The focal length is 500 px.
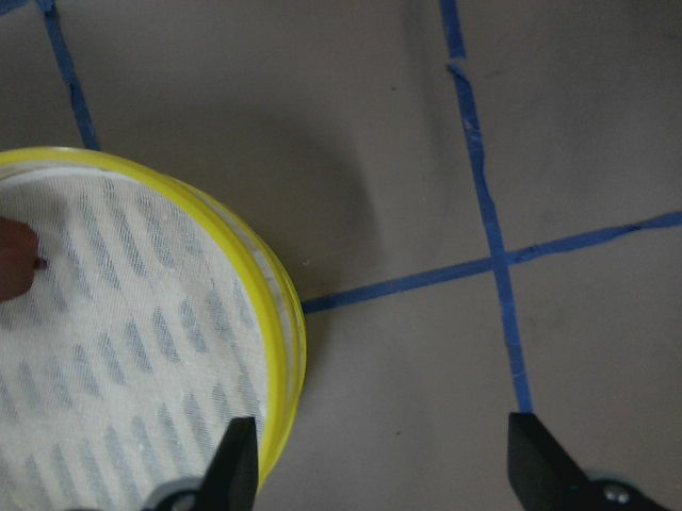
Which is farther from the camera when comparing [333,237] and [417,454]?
[417,454]

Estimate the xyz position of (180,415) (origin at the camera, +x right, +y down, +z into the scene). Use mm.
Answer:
(-87, 86, 266)

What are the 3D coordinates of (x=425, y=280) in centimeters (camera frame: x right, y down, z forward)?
(5.6, 1.7, 33.9)

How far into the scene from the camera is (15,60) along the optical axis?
1.037 feet

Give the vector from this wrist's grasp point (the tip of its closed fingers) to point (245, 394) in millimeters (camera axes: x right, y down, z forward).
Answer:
(-63, 16, 103)

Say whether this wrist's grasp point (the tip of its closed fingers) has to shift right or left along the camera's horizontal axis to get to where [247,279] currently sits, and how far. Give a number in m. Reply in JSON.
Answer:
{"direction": "left", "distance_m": 0.055}

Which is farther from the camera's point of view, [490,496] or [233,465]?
[490,496]

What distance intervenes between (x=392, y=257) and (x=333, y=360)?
8.6 cm

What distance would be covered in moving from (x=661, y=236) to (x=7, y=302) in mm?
395

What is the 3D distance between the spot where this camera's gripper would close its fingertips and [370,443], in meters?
0.22

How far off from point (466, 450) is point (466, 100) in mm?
248

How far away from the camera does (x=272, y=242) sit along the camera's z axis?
33.6cm

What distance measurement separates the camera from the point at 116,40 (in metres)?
0.31

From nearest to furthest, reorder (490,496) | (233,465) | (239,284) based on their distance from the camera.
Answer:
(233,465), (239,284), (490,496)

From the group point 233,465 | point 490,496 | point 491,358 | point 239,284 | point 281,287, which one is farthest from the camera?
point 490,496

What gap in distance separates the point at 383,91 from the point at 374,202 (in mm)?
71

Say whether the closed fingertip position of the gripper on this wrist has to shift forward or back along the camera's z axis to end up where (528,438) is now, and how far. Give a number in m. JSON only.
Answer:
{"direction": "back", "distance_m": 0.028}

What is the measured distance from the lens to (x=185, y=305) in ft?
0.85

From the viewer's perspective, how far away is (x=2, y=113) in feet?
1.06

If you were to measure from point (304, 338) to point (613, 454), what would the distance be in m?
0.24

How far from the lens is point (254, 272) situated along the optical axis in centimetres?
22.8

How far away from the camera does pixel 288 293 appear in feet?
0.99

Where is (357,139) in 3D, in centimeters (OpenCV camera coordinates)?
(0.9, -7.5, 32.1)

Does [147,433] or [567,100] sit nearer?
[147,433]

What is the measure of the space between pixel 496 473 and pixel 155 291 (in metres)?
0.28

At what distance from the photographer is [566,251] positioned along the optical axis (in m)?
0.33

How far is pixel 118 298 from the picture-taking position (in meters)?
0.26
